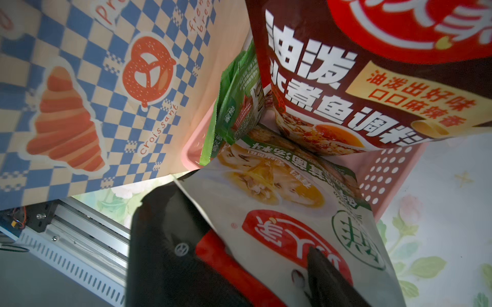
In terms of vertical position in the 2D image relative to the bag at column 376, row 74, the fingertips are further down.
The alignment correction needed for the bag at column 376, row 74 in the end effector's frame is 78 millimeters right and 84 millimeters up.
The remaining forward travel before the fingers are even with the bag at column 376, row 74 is 54 millimeters.
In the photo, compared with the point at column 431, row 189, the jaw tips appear lower.
